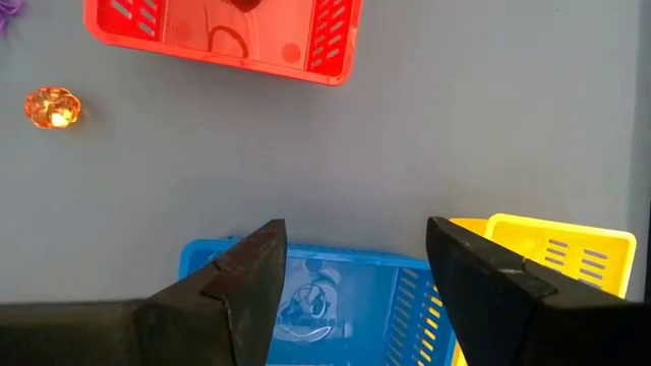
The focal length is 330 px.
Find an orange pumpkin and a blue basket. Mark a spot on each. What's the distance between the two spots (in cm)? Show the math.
Orange pumpkin: at (51, 106), depth ~ 17.0 cm
Blue basket: at (306, 296), depth ~ 22.2 cm
Difference in the image plane ~ 17.5 cm
Depth difference = 22.2 - 17.0 = 5.2 cm
Total distance = sqrt(difference in the image plane**2 + depth difference**2) = sqrt(17.5**2 + 5.2**2) = 18.3 cm
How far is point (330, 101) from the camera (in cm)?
21.4
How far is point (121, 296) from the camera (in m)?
0.197
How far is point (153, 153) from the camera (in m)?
0.193
